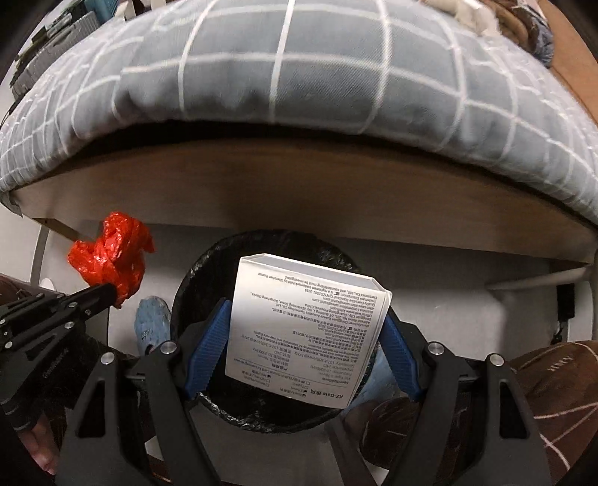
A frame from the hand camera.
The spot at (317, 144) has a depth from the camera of 15.5 cm.
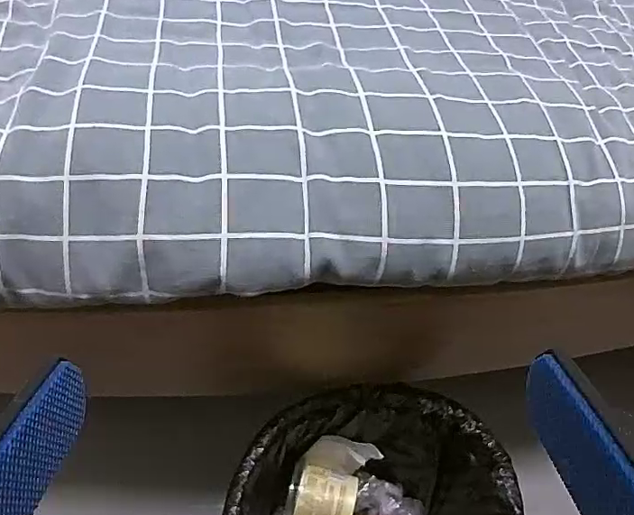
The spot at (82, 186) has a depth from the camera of 31.1 cm.
